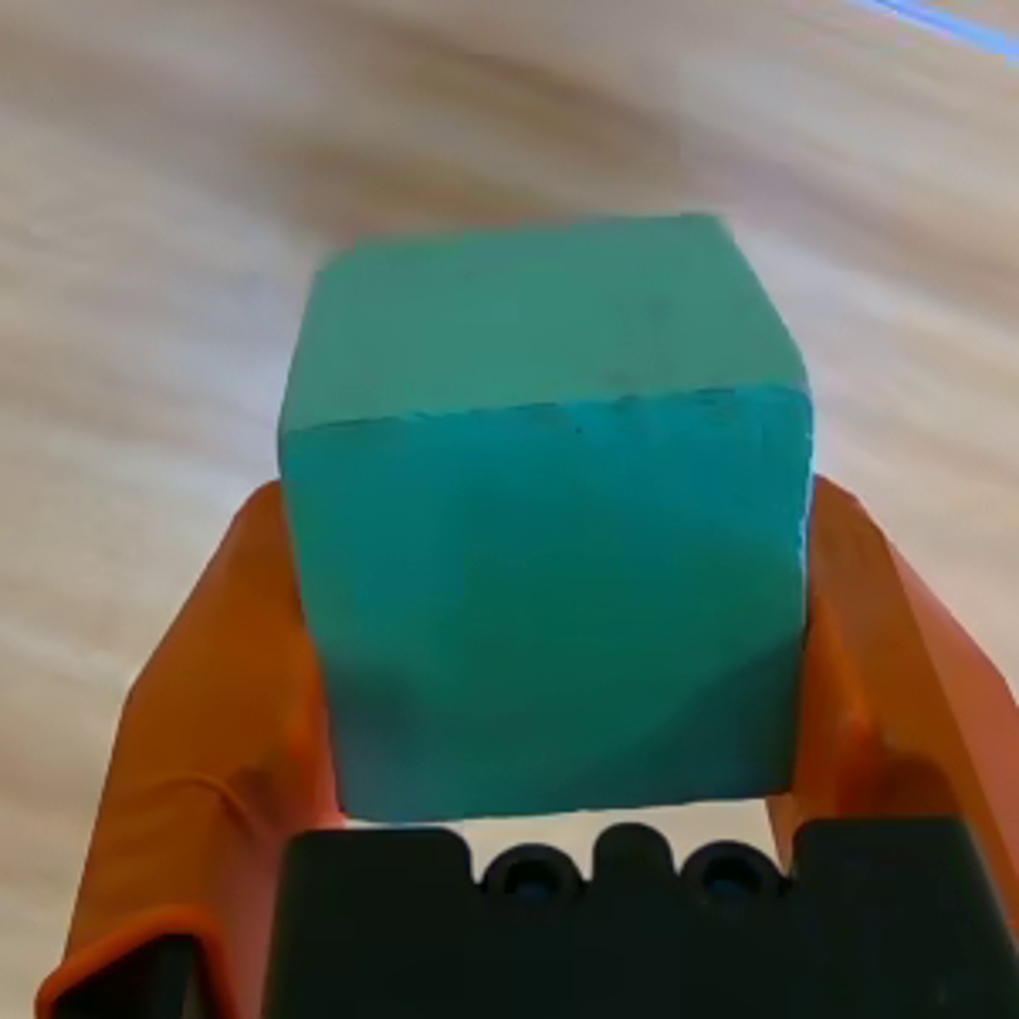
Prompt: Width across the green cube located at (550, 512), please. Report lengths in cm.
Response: 3.9 centimetres.

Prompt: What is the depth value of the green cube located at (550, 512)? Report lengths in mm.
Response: 100 millimetres.

